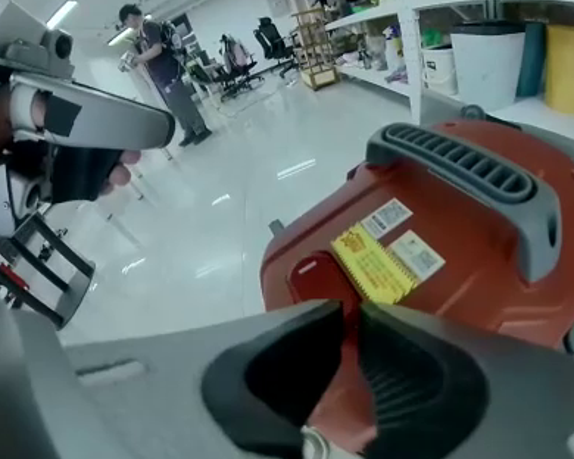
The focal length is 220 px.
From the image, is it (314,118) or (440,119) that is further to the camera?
(314,118)

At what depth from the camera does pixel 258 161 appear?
4.524ft

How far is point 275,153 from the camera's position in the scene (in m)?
1.34

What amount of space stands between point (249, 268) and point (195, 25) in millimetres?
7291

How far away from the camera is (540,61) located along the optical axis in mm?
297

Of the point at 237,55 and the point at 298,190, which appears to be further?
the point at 237,55

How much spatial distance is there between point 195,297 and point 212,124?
268.5 centimetres

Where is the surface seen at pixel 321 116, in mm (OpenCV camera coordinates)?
(221, -809, 1466)

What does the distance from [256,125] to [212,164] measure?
575 mm

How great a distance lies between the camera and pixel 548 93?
320 mm

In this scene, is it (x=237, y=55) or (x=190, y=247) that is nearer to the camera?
(x=190, y=247)

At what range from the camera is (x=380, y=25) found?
1.42 meters

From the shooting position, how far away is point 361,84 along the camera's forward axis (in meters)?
1.70

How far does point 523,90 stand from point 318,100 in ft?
5.41

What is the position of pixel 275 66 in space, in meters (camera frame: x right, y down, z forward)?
(-0.553, -4.558, 5.461)

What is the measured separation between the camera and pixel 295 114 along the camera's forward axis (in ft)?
5.77

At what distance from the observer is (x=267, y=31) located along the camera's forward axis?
10.511ft

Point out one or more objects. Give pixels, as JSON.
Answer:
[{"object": "yellow label", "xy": [376, 262]}]
